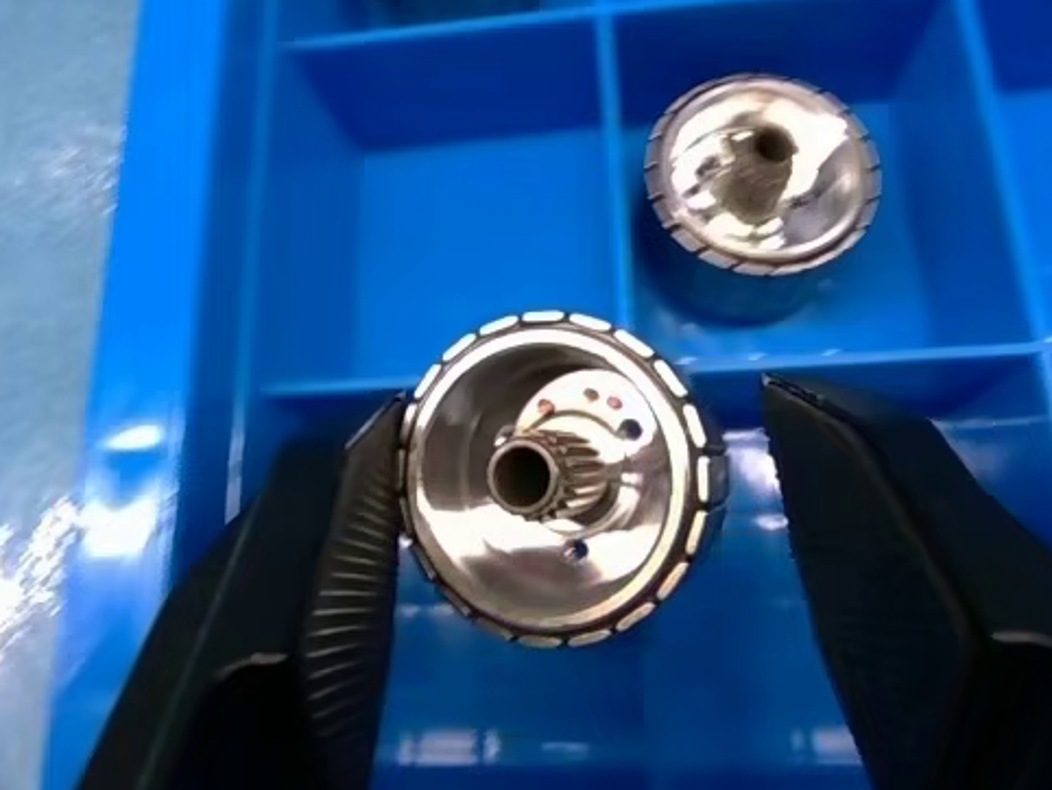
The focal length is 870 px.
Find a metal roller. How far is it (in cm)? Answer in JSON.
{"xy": [559, 459], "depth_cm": 10.0}
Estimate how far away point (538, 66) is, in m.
0.150
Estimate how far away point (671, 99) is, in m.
0.156
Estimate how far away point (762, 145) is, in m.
0.136
